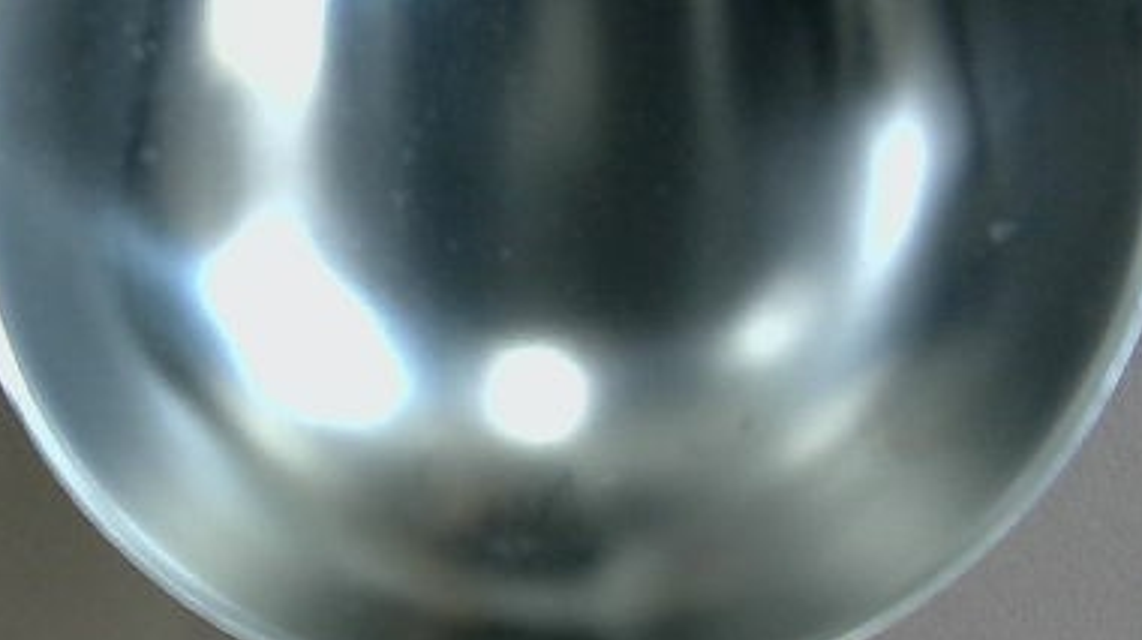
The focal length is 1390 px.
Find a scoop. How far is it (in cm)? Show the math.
Location: (566, 214)
Edges: (61, 477), (1050, 477)
Span in pixels = 1050 - 61 = 989 px
Real span: about 9.0 cm
Depth = focal length * real span / span in pixels = 1390 * 9.0 / 989 = 12.6 cm
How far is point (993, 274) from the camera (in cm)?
13.7
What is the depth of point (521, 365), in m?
0.136
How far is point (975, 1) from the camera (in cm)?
13.9
